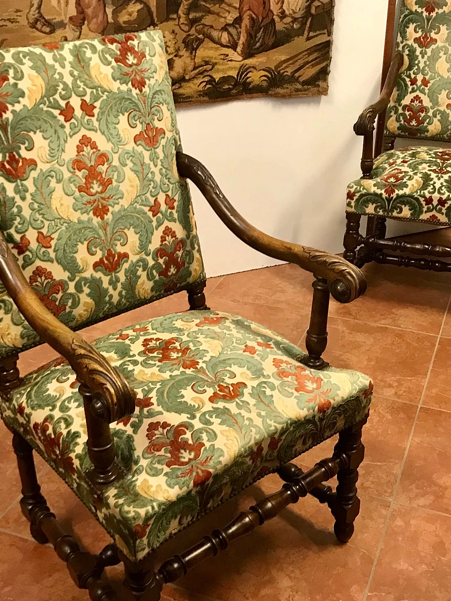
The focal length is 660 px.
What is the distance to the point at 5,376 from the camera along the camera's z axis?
129 centimetres

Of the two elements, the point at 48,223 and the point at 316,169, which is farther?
the point at 316,169

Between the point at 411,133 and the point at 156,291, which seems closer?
the point at 156,291

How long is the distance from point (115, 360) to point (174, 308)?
4.32 feet

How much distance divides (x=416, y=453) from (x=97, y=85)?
50.0 inches

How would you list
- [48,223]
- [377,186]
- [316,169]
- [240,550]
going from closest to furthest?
[48,223] → [240,550] → [377,186] → [316,169]

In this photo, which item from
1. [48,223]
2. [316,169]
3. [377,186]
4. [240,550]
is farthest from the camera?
[316,169]

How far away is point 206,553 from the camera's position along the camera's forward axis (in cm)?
121

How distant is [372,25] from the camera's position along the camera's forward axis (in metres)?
2.71

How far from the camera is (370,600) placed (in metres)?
1.40

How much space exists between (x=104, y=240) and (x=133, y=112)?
0.27 meters

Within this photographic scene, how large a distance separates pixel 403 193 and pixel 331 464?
1.30 meters

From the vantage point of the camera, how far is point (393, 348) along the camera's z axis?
233cm

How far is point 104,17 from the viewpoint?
7.16ft

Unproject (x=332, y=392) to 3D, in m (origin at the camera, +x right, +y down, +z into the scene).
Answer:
(0.21, 0.18, 1.26)

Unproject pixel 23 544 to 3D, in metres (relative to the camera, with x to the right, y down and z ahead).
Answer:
(-0.48, 0.58, 1.55)

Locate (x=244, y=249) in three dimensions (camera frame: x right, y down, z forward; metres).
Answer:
(0.08, -0.22, 2.85)

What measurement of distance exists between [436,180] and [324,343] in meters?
1.27

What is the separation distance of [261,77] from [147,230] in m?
1.35

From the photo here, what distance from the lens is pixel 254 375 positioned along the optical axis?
4.12 feet

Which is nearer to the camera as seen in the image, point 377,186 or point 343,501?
point 343,501

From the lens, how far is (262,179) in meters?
2.74

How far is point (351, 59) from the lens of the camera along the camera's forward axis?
2716mm
